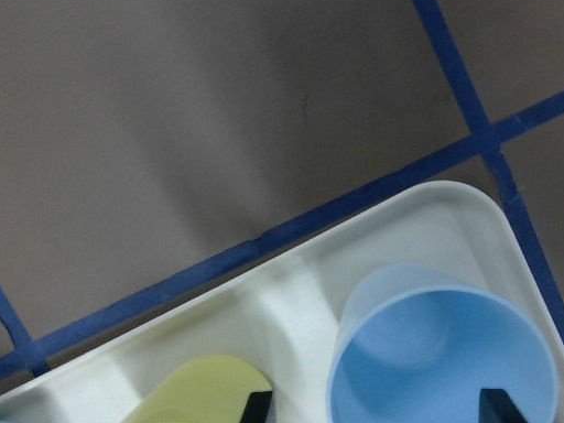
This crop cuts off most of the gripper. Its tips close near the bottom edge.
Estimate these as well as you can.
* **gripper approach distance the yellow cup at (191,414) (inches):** 0.4
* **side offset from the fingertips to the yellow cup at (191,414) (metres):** left by 0.062
